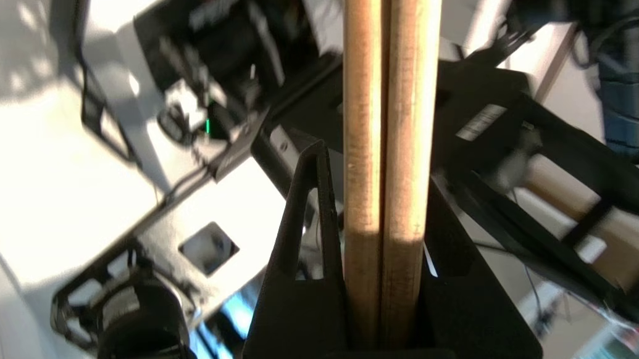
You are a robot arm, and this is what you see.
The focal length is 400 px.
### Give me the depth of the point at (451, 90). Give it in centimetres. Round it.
approx. 34 centimetres

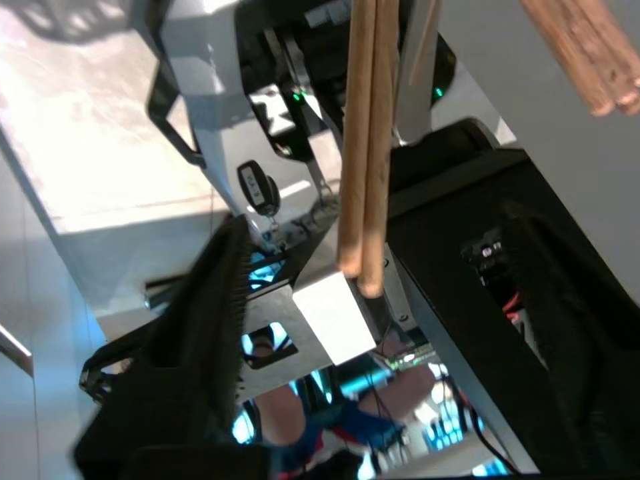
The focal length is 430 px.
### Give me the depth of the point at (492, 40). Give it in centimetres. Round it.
approx. 21 centimetres

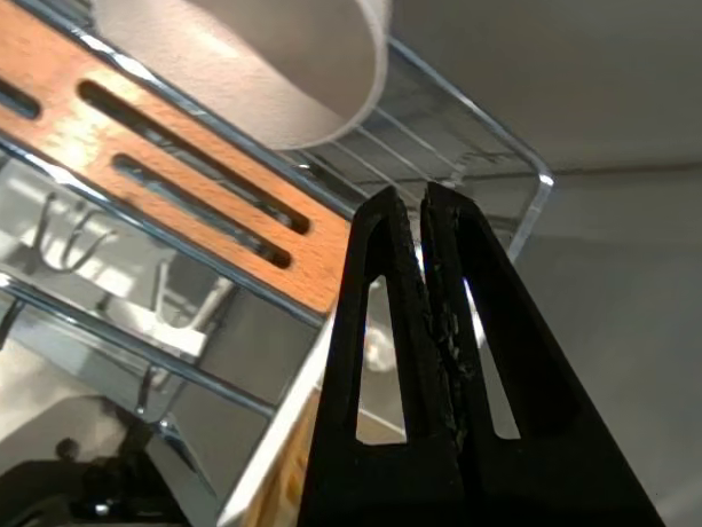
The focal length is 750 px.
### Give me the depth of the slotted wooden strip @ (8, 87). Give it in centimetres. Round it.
approx. 28 centimetres

